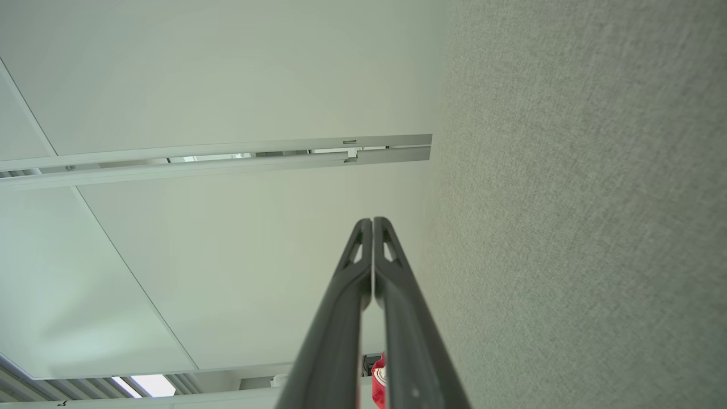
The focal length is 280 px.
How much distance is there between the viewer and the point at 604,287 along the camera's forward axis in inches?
5.51

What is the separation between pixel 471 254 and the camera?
0.930 feet

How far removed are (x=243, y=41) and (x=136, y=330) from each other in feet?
3.974

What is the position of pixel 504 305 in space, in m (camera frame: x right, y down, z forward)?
(0.116, 0.084, 0.228)

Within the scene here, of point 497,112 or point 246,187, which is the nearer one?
point 497,112

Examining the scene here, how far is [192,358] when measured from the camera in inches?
48.96

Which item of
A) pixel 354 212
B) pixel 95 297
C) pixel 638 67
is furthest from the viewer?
pixel 95 297

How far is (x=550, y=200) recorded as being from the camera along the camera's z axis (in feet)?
0.565

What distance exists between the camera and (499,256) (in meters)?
0.232

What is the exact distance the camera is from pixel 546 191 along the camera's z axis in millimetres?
175

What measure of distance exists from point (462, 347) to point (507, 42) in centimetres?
30.8

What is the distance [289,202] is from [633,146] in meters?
0.800

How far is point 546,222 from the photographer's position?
176 millimetres

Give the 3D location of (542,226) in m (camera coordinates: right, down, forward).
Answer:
(0.116, 0.015, 0.180)

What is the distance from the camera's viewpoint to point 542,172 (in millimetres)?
178

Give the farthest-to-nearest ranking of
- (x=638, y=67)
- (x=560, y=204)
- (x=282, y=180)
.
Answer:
(x=282, y=180) → (x=560, y=204) → (x=638, y=67)

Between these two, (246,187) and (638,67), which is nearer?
(638,67)

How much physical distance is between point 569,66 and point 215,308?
124.8 centimetres

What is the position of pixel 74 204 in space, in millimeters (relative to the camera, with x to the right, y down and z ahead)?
(-866, 4, 805)

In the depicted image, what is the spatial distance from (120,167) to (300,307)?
0.748 m

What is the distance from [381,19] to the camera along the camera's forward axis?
1.982 ft

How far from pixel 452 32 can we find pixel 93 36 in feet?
2.607

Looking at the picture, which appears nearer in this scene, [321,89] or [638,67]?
[638,67]
